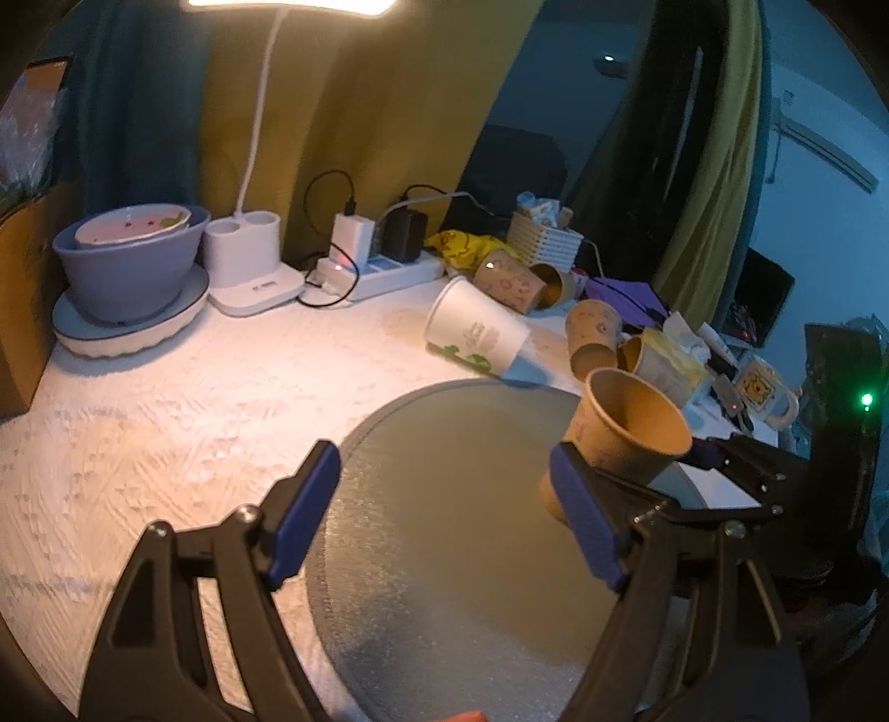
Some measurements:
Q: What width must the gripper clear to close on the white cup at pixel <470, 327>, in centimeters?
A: 8.3 cm
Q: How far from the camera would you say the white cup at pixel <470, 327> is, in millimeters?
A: 287 mm
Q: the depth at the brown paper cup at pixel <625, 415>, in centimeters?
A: 19.9 cm
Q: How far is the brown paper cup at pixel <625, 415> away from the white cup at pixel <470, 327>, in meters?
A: 0.145 m
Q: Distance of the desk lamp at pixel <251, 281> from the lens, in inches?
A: 12.3 in
